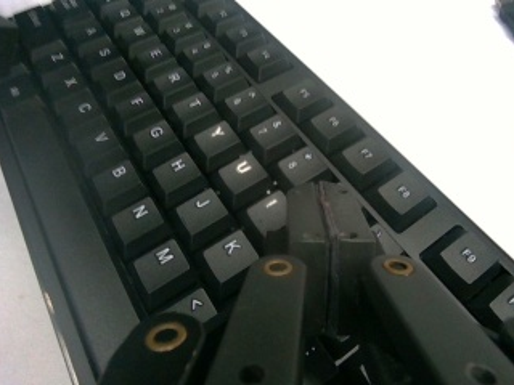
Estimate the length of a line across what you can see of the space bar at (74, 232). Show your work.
Real size ≈ 1.6 cm
Edges: (47, 243), (95, 225)
Apparent size = √((95 − 47)² + (243 − 225)²) = 51 px
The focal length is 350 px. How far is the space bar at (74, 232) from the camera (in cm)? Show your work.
Depth = focal length × real size ÷ apparent size = 350 × 1.6 ÷ 51 = 11.0 cm
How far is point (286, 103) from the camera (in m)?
0.141
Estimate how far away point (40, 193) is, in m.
0.123
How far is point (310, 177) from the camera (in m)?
0.122
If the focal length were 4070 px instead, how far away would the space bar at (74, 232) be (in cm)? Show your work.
Depth = focal length × real size ÷ apparent size = 4070 × 1.6 ÷ 51 = 127.7 cm
